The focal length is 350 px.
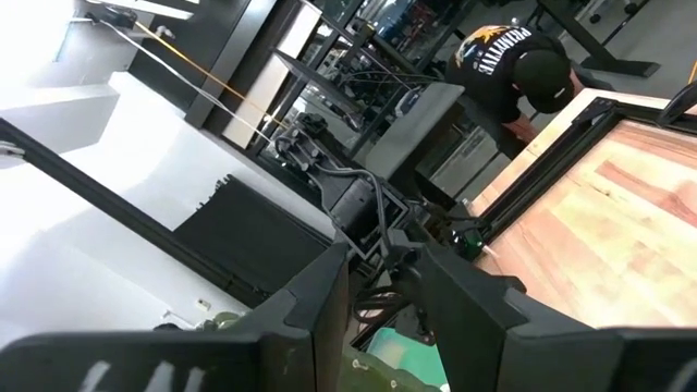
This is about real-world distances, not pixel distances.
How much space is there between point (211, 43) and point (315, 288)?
4.07 meters

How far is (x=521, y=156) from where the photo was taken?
0.79m

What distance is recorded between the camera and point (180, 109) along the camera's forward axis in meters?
3.77

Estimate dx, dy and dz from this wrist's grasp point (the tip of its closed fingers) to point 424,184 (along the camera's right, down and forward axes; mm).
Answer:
(281, -69, 1387)

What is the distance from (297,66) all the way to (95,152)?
3.27 meters

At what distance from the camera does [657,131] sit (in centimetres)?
50.3

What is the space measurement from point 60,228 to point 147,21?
2023 millimetres

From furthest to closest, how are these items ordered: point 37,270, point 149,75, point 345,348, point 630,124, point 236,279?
1. point 149,75
2. point 37,270
3. point 236,279
4. point 630,124
5. point 345,348

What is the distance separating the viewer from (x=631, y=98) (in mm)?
570

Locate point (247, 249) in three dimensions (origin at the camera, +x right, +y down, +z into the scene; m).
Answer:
(-1.046, 0.521, 3.432)

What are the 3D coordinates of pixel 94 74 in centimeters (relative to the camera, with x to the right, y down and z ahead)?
(-250.5, -116.8, 334.6)

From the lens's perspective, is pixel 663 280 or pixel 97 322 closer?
pixel 663 280

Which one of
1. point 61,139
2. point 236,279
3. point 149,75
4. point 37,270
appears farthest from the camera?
point 149,75

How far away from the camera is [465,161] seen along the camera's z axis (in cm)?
348.6

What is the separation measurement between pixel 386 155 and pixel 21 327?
10.100 feet

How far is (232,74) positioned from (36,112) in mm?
1642

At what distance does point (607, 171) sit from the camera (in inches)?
21.08

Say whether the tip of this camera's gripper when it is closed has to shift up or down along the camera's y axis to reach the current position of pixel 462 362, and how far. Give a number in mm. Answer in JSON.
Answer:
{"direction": "down", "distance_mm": 17}

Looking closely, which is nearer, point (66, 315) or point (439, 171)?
point (66, 315)

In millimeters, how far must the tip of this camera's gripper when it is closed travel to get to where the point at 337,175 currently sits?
356

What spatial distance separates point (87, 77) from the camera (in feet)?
10.81

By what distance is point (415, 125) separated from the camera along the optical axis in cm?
126.2

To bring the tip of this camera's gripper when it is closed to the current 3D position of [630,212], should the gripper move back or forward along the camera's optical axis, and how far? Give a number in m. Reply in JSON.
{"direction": "forward", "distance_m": 0.346}

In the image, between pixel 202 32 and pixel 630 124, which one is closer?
pixel 630 124

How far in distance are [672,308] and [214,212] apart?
11.919ft

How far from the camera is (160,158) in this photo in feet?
11.88

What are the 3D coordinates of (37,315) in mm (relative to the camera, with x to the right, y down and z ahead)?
(-2387, 893, 2621)
